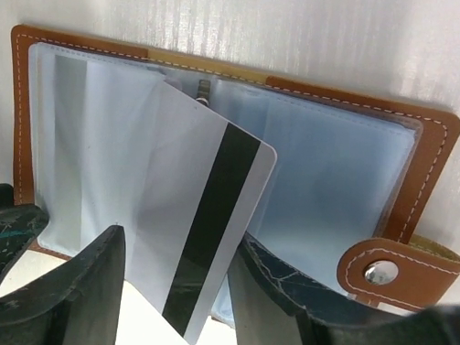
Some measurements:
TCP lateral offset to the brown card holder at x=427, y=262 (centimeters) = right by 8
